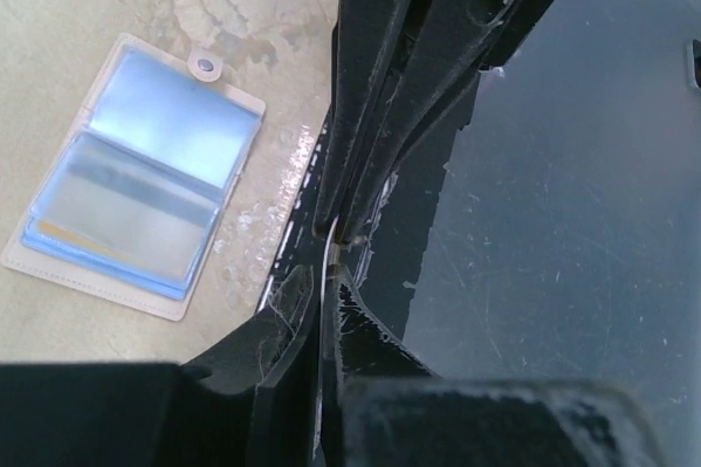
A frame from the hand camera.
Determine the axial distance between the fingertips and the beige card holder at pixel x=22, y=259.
Approx. 77 mm
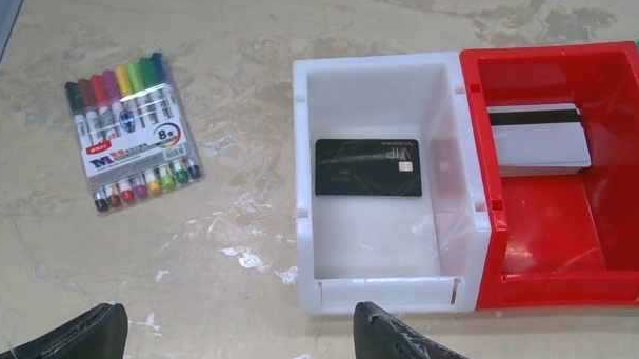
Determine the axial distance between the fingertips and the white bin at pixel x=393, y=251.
Approx. 152 mm
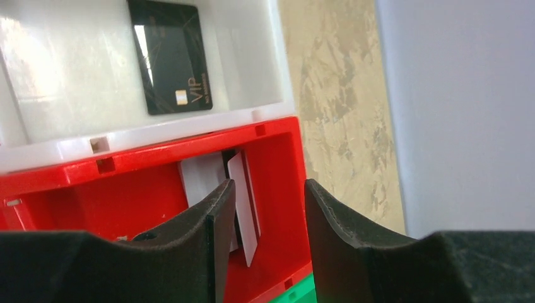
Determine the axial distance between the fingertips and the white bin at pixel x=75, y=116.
Approx. 53 mm
